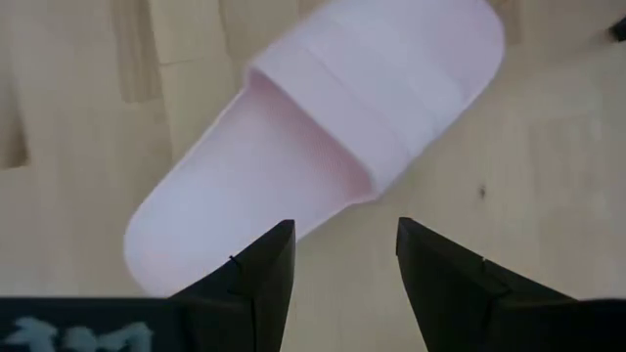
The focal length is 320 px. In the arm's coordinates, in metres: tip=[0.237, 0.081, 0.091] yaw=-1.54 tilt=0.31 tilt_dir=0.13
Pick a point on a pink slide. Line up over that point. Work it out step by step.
Pink slide: at (366, 81)
Going straight down, the gripper lands at: (335, 197)
Gap right in the image ~ 0.014 m
Gap up in the image ~ 0.064 m
Image right, in the arm's axes = (cos(yaw), sin(yaw)) = (cos(-1.54), sin(-1.54)) = (0.031, -1.000)
Image up, in the arm's axes = (-sin(yaw), cos(yaw)) = (1.000, 0.031)
Move = gap right * image right + gap up * image up = 0.014 * (0.031, -1.000) + 0.064 * (1.000, 0.031) = (0.064, -0.012) m
Goal = tip + move = (0.237, 0.081) + (0.064, -0.012) = (0.301, 0.069) m
Distance to move = sqrt(0.064**2 + (-0.012)**2) = 0.065 m
Already lined up (within 0.02 m)? 0.065 >= 0.02, so no
